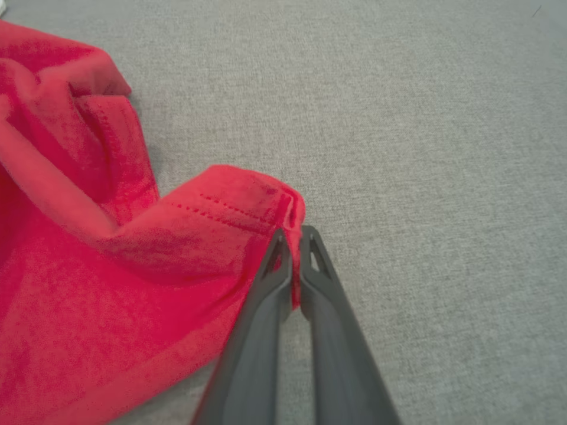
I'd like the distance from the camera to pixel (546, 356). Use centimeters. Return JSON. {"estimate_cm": 12.0}
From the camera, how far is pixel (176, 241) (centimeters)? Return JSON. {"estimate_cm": 10.0}
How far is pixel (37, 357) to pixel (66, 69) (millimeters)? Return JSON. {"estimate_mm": 113}
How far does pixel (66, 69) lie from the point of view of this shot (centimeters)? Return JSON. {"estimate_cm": 11.8}
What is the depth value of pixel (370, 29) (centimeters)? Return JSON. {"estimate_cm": 21.6}
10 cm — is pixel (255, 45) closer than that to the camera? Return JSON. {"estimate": false}
